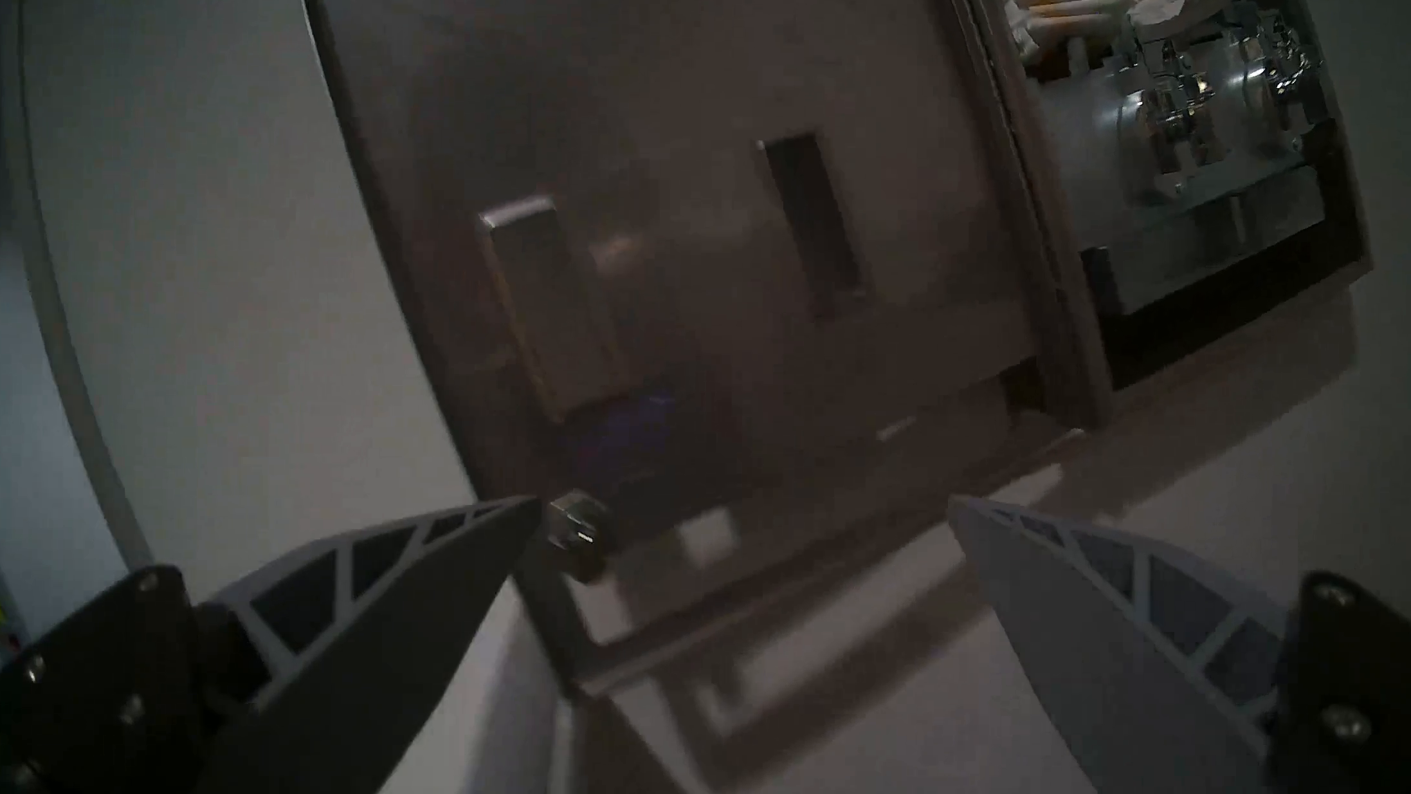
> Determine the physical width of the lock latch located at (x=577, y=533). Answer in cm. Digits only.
2.6
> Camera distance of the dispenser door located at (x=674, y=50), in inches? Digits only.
10.7
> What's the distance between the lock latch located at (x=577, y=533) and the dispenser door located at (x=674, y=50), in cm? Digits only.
21.4
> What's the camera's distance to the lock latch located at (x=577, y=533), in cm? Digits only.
25.7
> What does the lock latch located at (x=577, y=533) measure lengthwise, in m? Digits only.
0.039
